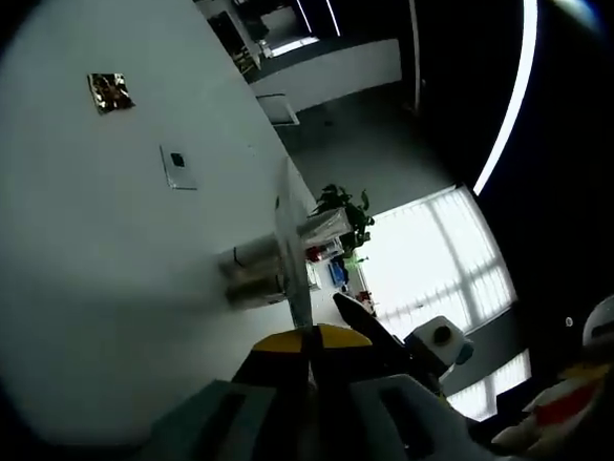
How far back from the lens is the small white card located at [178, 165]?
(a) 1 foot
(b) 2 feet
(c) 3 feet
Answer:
(a)
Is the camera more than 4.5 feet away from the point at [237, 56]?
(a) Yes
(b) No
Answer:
(a)
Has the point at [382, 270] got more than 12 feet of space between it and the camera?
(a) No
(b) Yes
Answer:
(a)
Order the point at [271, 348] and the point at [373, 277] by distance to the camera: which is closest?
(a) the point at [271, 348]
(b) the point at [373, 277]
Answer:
(a)
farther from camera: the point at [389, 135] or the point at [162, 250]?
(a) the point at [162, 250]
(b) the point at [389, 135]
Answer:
(b)
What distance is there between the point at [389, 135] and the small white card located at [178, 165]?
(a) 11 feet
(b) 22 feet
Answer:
(a)
